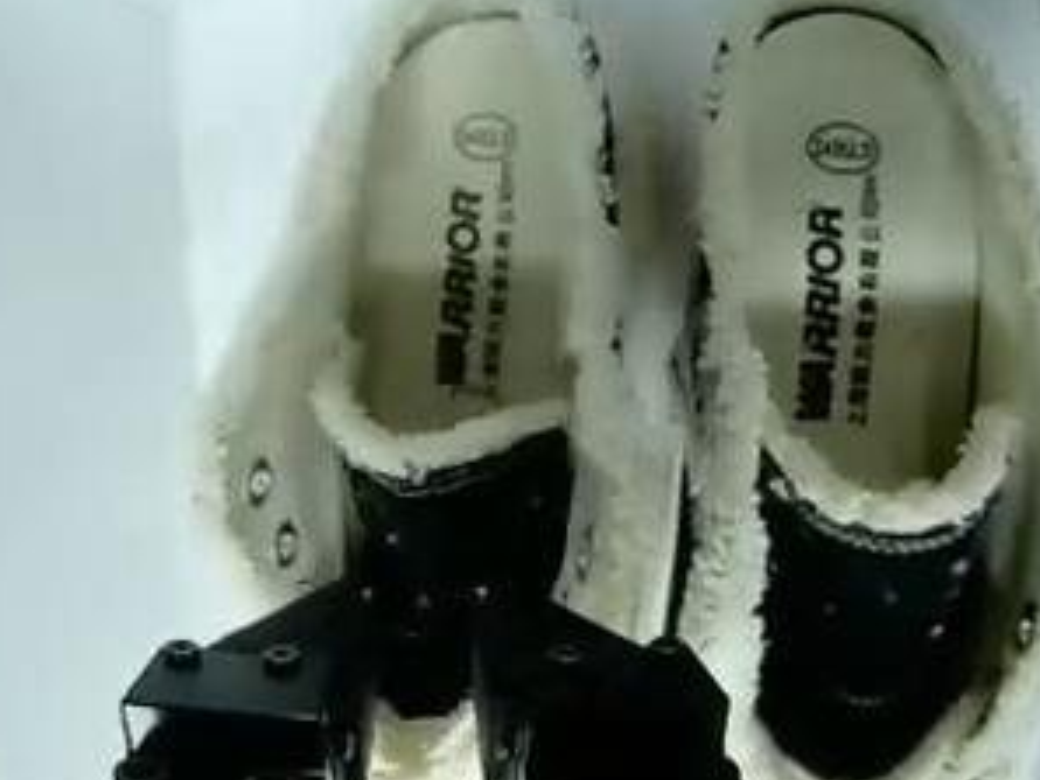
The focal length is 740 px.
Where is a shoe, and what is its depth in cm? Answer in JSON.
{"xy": [481, 141], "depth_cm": 18.7}
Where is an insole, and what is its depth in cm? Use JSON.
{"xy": [456, 281], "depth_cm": 19.3}
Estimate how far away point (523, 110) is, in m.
0.181
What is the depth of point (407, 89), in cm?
18.8
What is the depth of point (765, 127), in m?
0.153
